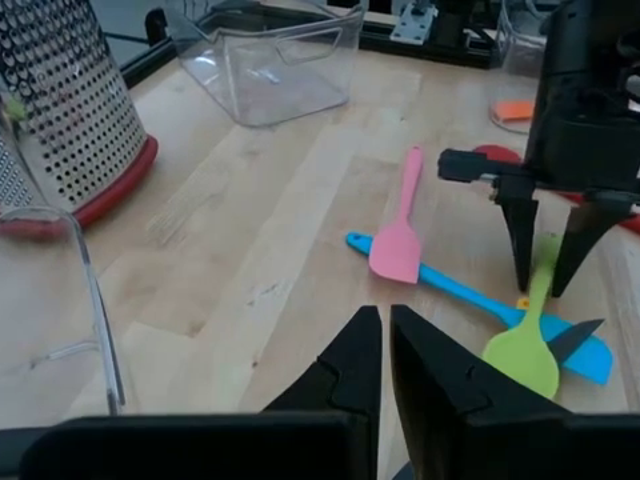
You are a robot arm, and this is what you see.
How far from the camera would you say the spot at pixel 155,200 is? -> 15.4 in
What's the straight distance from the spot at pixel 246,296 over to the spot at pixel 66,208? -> 6.1 in
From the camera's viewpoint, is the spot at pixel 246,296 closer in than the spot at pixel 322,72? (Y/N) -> Y
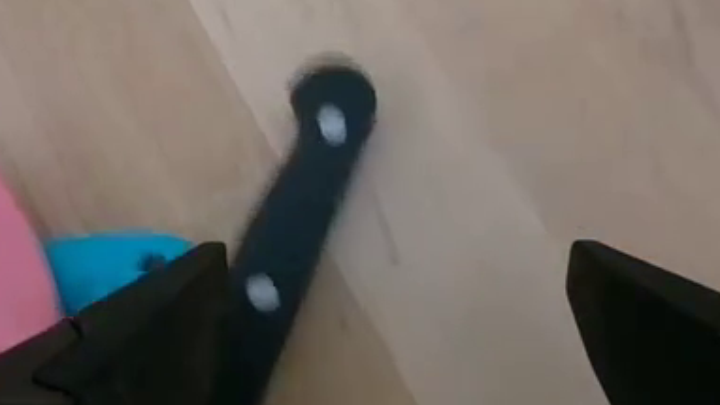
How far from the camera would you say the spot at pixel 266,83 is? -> 5.9 in
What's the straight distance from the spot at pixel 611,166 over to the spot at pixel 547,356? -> 1.9 in
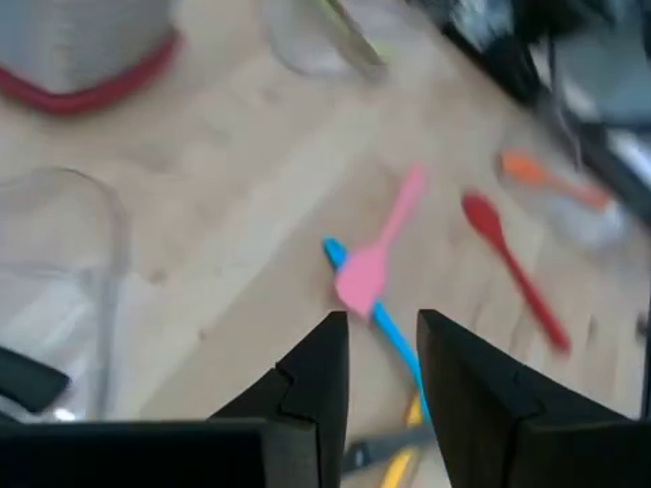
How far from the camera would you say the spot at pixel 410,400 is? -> 13.8 in
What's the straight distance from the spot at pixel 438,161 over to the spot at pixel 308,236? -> 7.9 in
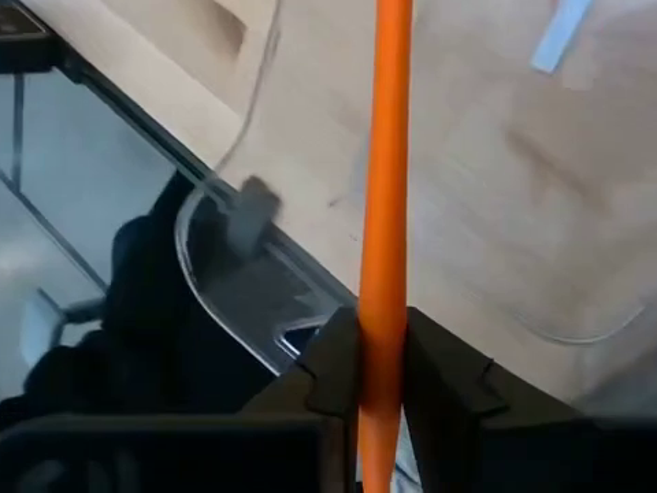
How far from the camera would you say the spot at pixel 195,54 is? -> 10.6 in
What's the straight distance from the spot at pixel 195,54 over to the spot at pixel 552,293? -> 9.5 in
